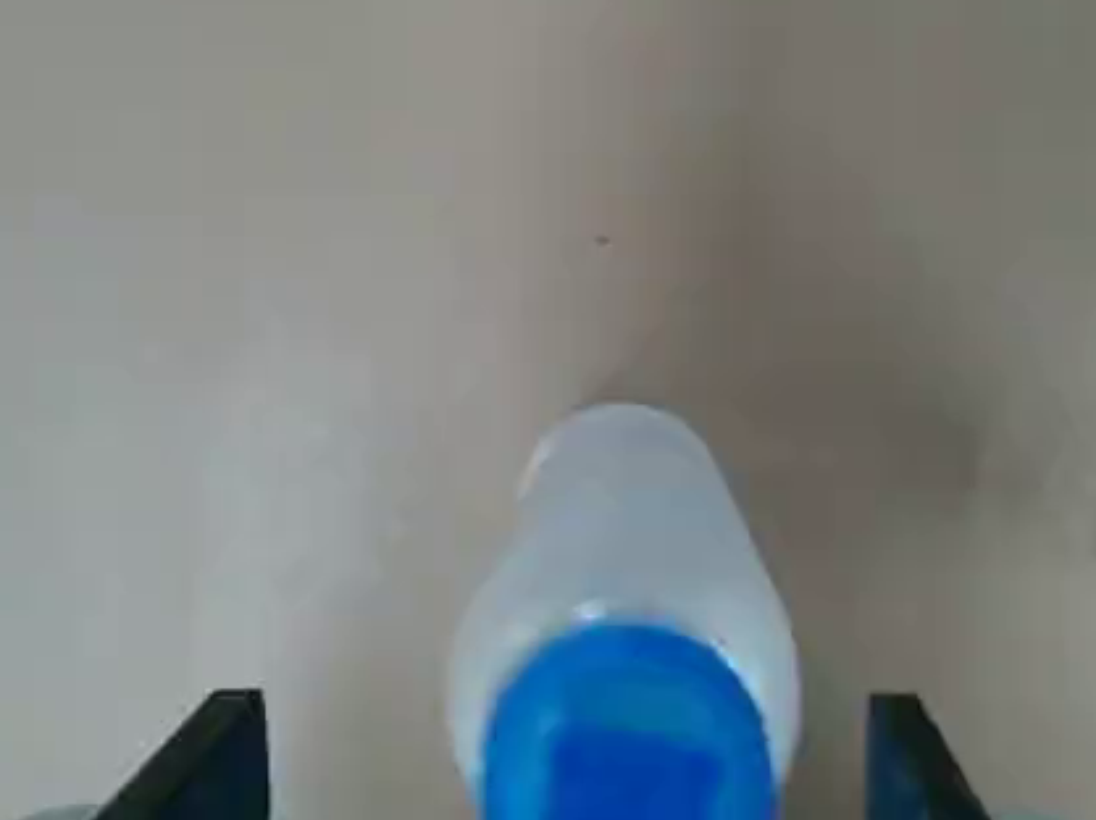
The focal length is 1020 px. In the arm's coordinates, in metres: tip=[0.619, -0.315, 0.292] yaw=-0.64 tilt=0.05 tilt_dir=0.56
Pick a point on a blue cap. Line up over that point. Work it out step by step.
Blue cap: at (624, 787)
Spot straight below the gripper: (578, 671)
Error right in the picture ~ 0.008 m
Error up in the picture ~ -0.011 m
Picture right, in the arm's axes = (cos(yaw), sin(yaw)) = (cos(-0.64), sin(-0.64)) = (0.802, -0.597)
Picture up, in the arm's axes = (-sin(yaw), cos(yaw)) = (0.597, 0.802)
Move = error right * picture right + error up * picture up = 0.008 * (0.802, -0.597) + (-0.011) * (0.597, 0.802) = (0.000, -0.014) m
Target = tip + move = (0.619, -0.315) + (0.000, -0.014) = (0.619, -0.329) m
Length of the move = sqrt(0.000**2 + (-0.014)**2) = 0.014 m
Lined up already (within 0.02 m)? 0.014 < 0.02, so yes
